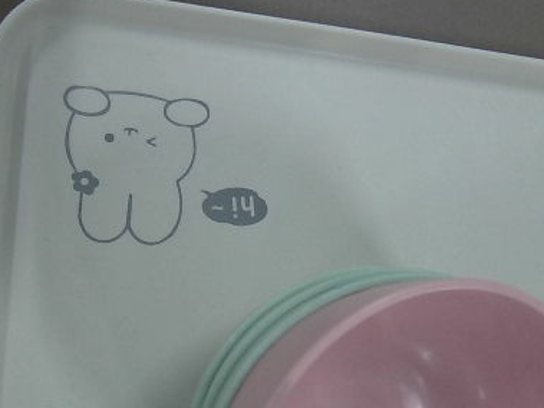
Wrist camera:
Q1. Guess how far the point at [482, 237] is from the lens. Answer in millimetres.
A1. 317 millimetres.

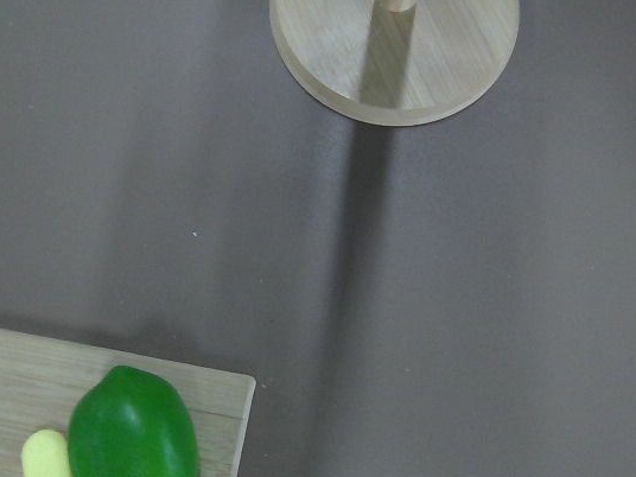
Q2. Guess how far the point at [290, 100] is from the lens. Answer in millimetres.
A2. 329 millimetres.

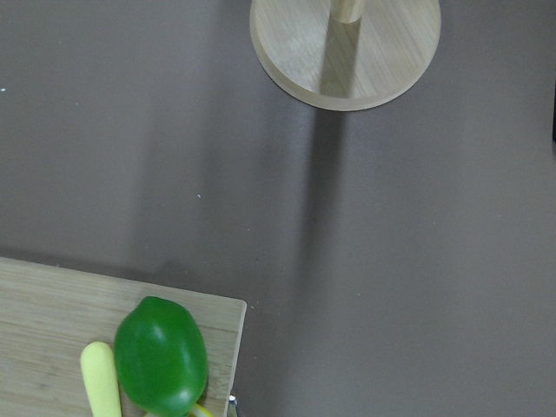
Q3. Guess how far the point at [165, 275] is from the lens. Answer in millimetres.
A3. 297 millimetres.

